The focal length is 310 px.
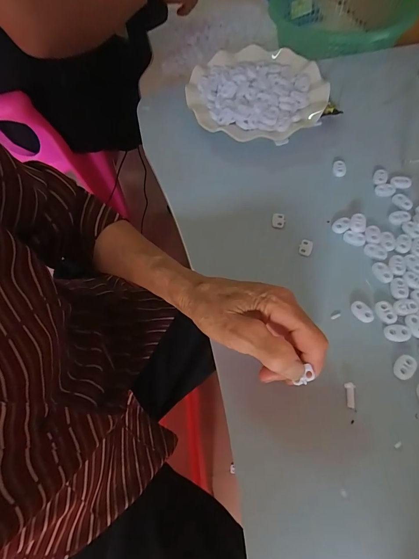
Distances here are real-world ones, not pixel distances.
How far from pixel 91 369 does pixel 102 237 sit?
13.7 centimetres

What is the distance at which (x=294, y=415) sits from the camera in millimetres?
249

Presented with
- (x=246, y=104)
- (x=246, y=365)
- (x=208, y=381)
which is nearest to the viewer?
(x=246, y=365)

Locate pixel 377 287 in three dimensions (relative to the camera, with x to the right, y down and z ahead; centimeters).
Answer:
(16.1, 0.8, 30.2)

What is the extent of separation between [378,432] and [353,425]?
0.061 ft

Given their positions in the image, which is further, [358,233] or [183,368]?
[183,368]

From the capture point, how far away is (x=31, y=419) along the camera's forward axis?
0.23 m

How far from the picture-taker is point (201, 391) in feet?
2.92

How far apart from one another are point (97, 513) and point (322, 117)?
527 millimetres

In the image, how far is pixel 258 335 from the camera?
220 mm

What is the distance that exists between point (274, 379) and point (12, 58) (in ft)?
3.03

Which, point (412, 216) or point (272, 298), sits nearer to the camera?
point (272, 298)

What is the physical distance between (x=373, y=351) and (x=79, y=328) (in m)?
0.30

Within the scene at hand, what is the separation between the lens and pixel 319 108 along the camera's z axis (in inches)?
15.38

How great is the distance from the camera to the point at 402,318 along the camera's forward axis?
0.931ft

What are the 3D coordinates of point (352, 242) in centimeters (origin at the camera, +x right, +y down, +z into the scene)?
(14.8, -3.8, 32.7)

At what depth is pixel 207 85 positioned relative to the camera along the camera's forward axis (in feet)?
1.40

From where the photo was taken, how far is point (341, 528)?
0.22m

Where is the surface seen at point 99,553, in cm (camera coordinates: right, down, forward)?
(-11.8, 29.3, 33.7)

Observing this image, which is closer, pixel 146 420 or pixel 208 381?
pixel 146 420

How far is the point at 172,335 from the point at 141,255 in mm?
204

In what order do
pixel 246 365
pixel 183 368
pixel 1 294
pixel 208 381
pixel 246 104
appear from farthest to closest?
1. pixel 208 381
2. pixel 183 368
3. pixel 246 104
4. pixel 246 365
5. pixel 1 294

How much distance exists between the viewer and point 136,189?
4.700 ft
